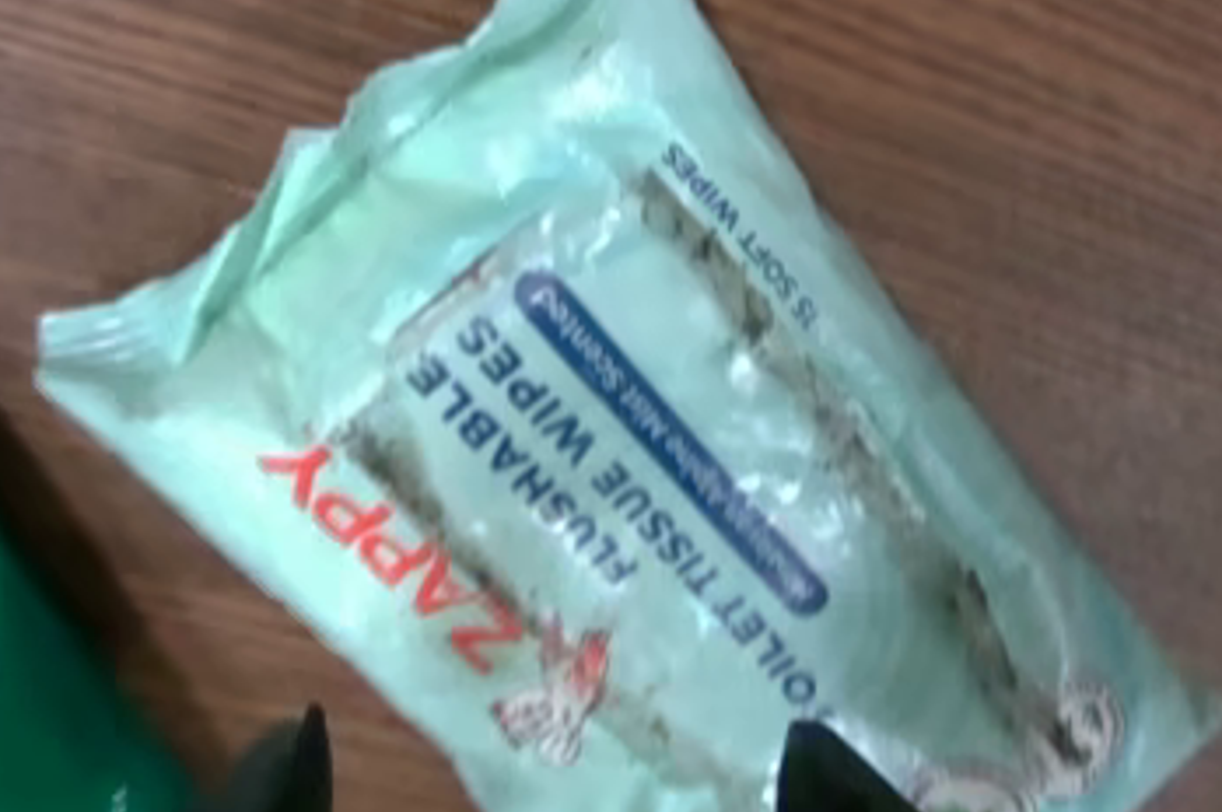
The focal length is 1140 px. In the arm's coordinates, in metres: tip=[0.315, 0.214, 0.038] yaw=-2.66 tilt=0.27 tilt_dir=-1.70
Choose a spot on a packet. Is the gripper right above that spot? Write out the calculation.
Packet: pixel (537, 397)
Going straight down, the gripper lands at: (502, 591)
Gap right in the picture ≈ 0.004 m
Gap up in the picture ≈ 0.023 m
Picture right, in the arm's axes = (cos(yaw), sin(yaw)) = (cos(-2.66), sin(-2.66)) = (-0.886, -0.463)
Picture up, in the arm's axes = (-sin(yaw), cos(yaw)) = (0.463, -0.886)
Move = gap right × picture right + gap up × picture up = 0.004 × (-0.886, -0.463) + 0.023 × (0.463, -0.886) = (0.007, -0.022) m
New position = tip + move = (0.315, 0.214) + (0.007, -0.022) = (0.322, 0.192) m
Distance to move = √(0.007² + (-0.022)²) = 0.023 m
Lined up (within 0.02 m)? 0.023 ≥ 0.02, so no
